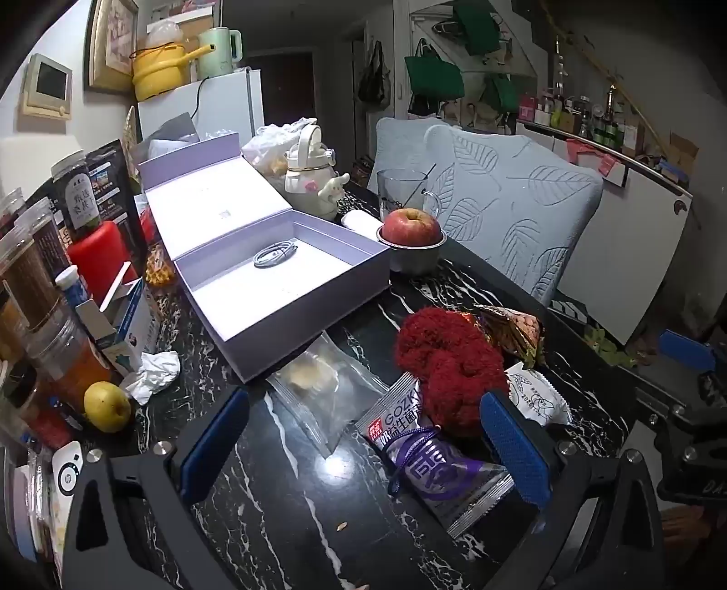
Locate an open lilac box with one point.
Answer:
(272, 268)

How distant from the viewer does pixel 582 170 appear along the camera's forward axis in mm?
352

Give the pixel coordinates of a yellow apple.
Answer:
[106,406]

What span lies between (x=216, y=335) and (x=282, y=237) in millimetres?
267

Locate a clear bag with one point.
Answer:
[318, 386]

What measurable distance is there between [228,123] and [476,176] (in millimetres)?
933

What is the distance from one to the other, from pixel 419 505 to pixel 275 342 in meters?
0.195

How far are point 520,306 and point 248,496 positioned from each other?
37.7 centimetres

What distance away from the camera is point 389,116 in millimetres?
1884

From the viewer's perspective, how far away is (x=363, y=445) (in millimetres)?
203

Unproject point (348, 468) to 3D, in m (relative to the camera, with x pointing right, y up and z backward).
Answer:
(-0.012, -0.134, -0.186)

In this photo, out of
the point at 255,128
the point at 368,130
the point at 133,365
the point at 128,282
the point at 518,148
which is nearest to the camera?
the point at 133,365

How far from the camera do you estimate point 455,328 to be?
20.4 centimetres

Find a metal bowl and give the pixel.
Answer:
(415, 261)

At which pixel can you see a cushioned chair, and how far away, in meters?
(505, 199), 0.501 meters

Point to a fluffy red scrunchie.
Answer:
(448, 363)

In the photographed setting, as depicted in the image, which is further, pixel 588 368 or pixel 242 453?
pixel 588 368

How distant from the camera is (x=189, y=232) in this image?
1.218 ft

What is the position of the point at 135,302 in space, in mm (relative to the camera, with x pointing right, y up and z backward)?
(-274, -6, -254)

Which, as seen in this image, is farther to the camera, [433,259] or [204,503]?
[433,259]

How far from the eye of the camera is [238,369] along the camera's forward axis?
0.787ft

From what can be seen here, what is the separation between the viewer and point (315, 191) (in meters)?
0.468

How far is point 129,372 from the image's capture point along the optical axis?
0.747 ft
